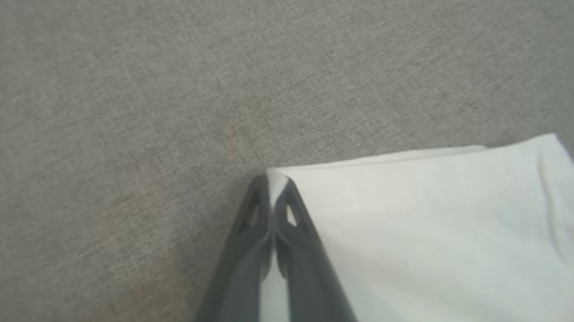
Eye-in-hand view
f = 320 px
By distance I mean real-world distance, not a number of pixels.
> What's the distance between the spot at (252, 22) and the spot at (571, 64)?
Approximately 0.161 metres
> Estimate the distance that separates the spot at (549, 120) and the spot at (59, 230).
Approximately 0.199 metres
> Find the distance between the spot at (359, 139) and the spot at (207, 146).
Approximately 0.057 metres
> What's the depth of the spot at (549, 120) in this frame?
Approximately 0.143 metres
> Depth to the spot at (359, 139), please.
Approximately 0.122 metres
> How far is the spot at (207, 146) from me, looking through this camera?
Approximately 0.112 metres
